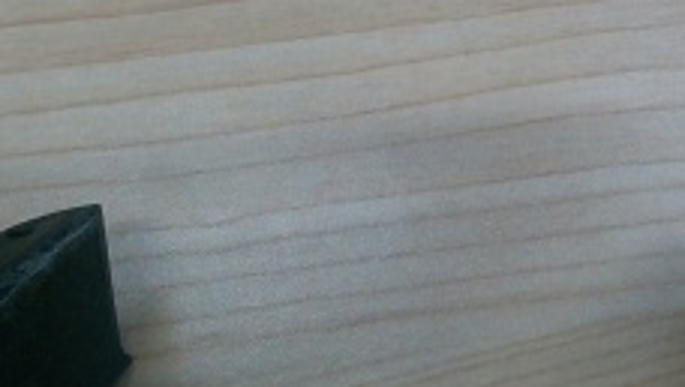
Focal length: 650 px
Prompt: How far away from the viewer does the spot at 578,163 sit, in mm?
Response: 132 mm

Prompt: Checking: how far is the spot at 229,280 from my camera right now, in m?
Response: 0.123 m

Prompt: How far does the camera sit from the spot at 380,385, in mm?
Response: 115 mm

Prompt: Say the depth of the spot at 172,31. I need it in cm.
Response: 14.8 cm

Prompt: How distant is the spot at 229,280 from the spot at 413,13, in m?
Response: 0.073 m

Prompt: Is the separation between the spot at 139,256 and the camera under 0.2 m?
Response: yes

